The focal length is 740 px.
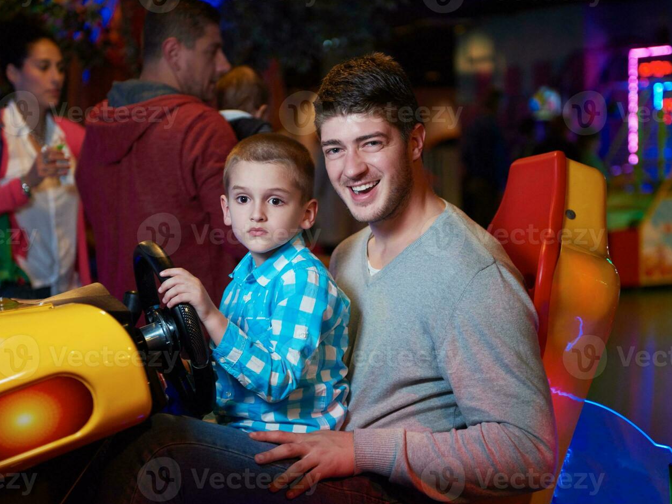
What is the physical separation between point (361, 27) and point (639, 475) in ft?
12.6

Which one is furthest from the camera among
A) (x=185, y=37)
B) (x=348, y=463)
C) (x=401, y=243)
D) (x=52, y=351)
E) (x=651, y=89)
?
(x=651, y=89)

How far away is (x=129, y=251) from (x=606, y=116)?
23.9 feet

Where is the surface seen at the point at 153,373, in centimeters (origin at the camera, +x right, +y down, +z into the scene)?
(-30, 20, 120)

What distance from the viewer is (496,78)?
9683 millimetres

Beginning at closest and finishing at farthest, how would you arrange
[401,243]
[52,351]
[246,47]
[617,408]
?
1. [52,351]
2. [401,243]
3. [617,408]
4. [246,47]

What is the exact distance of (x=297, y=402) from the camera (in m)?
1.38

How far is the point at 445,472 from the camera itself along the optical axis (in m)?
1.23

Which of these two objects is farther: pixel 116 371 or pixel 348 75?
pixel 348 75

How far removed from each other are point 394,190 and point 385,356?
0.33 metres

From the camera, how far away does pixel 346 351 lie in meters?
1.51

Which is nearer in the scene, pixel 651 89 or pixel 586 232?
pixel 586 232

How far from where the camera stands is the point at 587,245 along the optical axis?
1477 millimetres

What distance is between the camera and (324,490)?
1277 millimetres

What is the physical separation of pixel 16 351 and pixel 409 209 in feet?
2.60

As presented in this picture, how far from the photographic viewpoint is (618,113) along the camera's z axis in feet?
26.9

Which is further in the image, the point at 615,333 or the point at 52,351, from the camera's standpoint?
the point at 615,333

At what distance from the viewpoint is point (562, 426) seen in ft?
4.62

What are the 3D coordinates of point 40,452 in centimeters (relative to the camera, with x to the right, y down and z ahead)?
(-41, 28, 102)

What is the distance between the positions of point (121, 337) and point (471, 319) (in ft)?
1.88

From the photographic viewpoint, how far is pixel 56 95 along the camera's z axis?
292 centimetres

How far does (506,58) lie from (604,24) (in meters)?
1.27

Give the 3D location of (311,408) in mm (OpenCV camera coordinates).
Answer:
(-45, 294, 1394)
